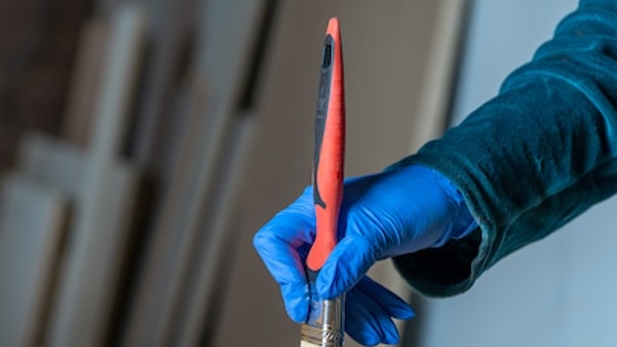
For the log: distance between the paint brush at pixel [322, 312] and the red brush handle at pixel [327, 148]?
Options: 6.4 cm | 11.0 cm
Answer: 11.0 cm
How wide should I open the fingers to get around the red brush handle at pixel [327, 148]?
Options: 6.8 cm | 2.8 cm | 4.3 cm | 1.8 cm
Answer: 1.8 cm
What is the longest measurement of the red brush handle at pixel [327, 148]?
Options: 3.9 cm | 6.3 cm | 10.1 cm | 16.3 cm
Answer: 16.3 cm
